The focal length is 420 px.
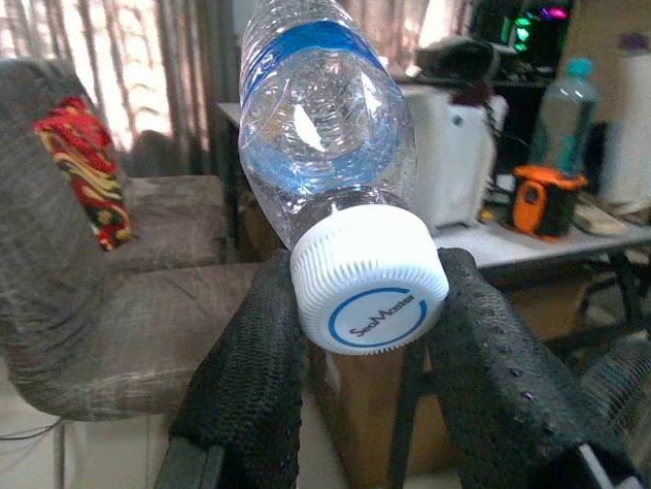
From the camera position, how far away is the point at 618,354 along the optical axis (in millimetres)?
653

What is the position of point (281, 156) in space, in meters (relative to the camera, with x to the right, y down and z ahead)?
(-0.011, -0.022, 0.106)

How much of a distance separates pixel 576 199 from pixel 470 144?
167mm

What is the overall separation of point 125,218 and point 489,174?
95.0 cm

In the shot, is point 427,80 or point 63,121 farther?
point 63,121

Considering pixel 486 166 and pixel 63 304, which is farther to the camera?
pixel 63 304

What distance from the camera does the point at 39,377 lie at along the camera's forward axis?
67.7 cm

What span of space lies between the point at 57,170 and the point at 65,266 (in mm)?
226

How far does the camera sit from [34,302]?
67.9cm

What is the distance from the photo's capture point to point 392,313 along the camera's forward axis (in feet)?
0.264

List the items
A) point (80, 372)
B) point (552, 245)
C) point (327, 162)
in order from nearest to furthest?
point (327, 162) → point (552, 245) → point (80, 372)

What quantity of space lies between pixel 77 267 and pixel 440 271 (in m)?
0.940

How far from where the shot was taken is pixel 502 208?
639 millimetres

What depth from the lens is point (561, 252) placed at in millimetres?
563

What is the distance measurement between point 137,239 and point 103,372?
0.520 metres

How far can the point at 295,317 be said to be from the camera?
7.7 cm

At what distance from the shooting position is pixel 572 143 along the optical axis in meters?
0.595

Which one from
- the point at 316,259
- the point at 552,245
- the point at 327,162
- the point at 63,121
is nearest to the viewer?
the point at 316,259

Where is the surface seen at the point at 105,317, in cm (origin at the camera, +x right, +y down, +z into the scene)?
(-45.3, 15.0, 86.9)

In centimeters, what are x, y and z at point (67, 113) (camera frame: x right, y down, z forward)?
(-69.3, -35.1, 112.9)

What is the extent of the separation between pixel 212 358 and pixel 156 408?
0.766m

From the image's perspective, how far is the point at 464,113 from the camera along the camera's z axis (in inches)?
21.31

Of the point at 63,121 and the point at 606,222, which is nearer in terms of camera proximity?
the point at 606,222
